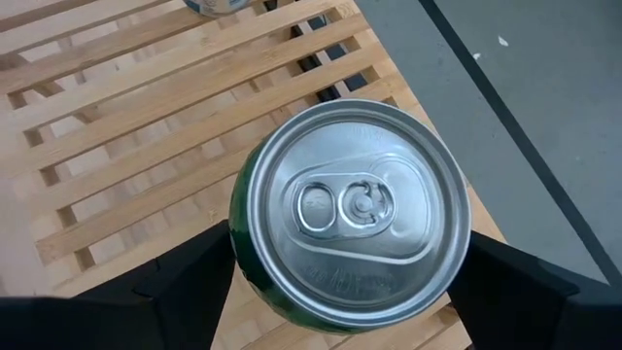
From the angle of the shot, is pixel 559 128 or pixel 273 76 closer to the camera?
pixel 273 76

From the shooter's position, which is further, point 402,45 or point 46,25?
point 402,45

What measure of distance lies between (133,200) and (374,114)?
162 millimetres

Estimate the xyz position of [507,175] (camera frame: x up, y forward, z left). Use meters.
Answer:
(0.007, 1.327, -0.836)

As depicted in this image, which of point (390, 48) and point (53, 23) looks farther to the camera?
point (390, 48)

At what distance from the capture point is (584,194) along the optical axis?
1359 millimetres

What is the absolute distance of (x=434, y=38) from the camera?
1.443 m

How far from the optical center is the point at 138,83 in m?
0.203

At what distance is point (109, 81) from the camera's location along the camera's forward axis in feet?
0.659

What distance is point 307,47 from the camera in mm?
225

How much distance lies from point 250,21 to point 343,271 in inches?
7.96

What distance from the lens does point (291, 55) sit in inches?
8.74

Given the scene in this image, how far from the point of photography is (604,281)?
1.275m

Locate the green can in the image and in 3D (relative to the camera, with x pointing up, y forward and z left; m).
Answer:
[352, 216], at (-0.010, 0.078, -0.011)

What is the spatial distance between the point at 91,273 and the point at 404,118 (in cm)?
18.6

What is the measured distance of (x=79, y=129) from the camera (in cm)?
19.2

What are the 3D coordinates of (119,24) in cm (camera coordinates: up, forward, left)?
(10.2, 21.2, 12.8)

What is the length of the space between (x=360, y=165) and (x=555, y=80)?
73.47 inches
